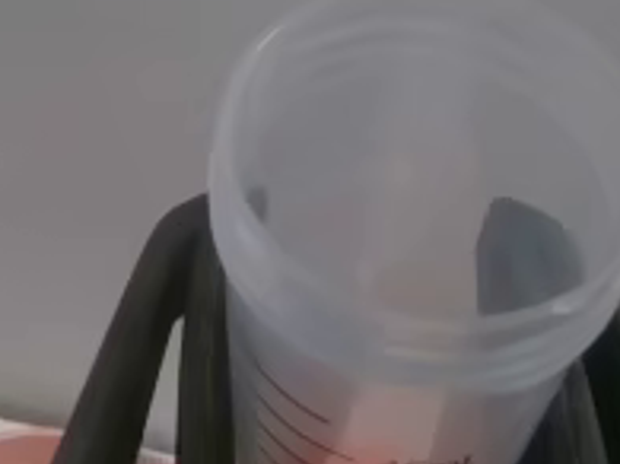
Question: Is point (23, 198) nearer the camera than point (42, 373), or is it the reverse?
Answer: Closer: point (23, 198)

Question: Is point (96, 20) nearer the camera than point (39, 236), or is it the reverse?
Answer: Closer: point (96, 20)

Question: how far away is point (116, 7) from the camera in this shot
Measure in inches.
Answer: Roughly 12.5in.

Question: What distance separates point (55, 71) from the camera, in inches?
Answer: 13.0in from the camera.

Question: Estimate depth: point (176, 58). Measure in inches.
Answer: I'd say 13.1in.

